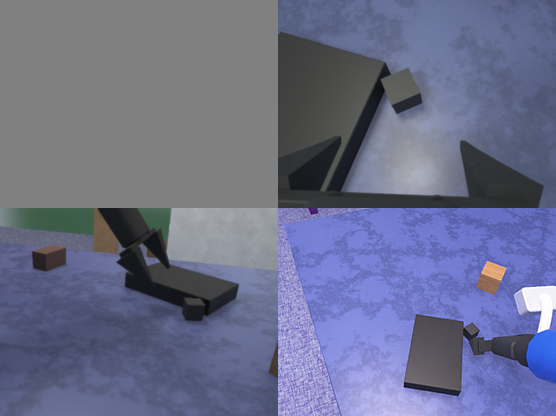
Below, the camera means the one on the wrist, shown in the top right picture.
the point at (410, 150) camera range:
186mm
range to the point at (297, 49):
197mm
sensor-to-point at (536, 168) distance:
173mm
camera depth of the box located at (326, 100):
179mm
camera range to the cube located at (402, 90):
178mm
